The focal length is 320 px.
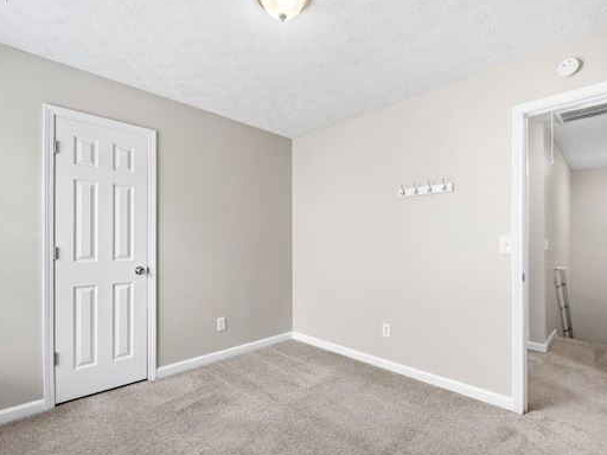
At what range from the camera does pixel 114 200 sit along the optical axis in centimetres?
260

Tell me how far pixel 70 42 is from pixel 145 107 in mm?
741

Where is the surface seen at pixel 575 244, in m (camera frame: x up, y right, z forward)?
(-0.29, 4.56, 5.51)

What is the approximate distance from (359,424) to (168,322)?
183 centimetres

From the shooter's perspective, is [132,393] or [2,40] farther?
[132,393]

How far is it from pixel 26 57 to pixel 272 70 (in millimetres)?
1697

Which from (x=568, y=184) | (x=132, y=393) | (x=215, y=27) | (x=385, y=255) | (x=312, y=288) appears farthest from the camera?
(x=568, y=184)

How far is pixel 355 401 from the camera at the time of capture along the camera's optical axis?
8.06 ft

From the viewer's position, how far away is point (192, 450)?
1867 mm

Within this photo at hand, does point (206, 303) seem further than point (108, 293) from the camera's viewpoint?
Yes

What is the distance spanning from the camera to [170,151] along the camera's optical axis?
9.70 feet

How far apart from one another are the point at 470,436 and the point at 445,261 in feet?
4.09

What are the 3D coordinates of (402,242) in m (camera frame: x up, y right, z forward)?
(-0.14, 0.91, 3.01)

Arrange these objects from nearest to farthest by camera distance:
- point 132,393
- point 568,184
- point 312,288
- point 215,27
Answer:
point 215,27
point 132,393
point 312,288
point 568,184

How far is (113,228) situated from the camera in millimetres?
2595

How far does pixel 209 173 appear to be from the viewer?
3242 millimetres

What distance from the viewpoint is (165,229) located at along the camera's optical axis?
291cm

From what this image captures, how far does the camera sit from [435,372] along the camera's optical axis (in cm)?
276

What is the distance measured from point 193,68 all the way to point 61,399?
2.62 m

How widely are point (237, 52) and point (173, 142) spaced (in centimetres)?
115

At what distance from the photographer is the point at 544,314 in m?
3.66

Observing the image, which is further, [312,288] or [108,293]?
[312,288]

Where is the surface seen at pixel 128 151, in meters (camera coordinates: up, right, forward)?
(0.64, -1.47, 2.68)
